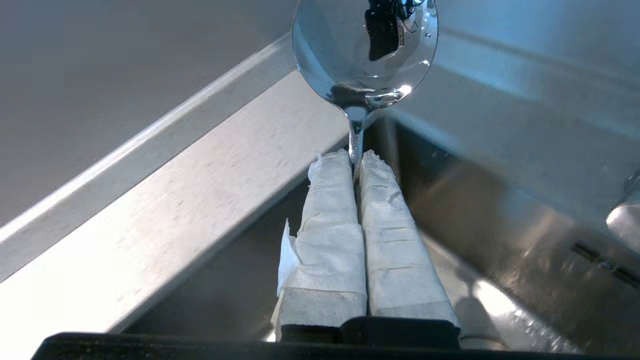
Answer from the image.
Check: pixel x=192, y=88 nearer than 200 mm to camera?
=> No
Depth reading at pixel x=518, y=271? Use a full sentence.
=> The distance between the camera and pixel x=518, y=271 comes out to 386 mm.
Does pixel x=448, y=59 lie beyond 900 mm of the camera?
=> No
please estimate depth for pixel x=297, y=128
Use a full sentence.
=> The camera sees pixel x=297, y=128 at a depth of 388 mm.
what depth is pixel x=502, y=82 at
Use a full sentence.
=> The camera is separated from pixel x=502, y=82 by 349 mm.
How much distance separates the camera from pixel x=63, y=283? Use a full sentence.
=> The camera sees pixel x=63, y=283 at a depth of 346 mm.
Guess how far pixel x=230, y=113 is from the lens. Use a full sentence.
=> The camera is separated from pixel x=230, y=113 by 437 mm.
